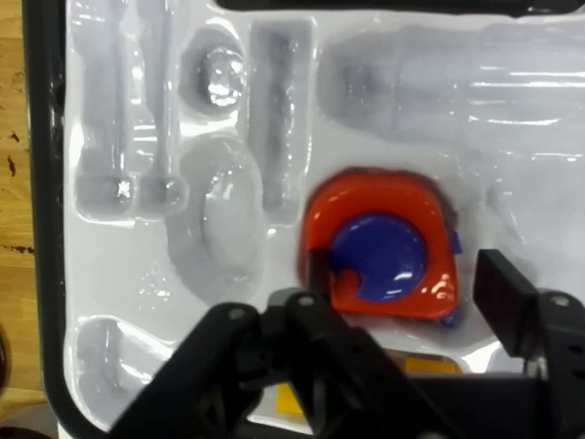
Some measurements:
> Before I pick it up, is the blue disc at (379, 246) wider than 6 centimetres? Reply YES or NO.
NO
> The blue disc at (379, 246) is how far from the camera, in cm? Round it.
Maybe 16 centimetres.
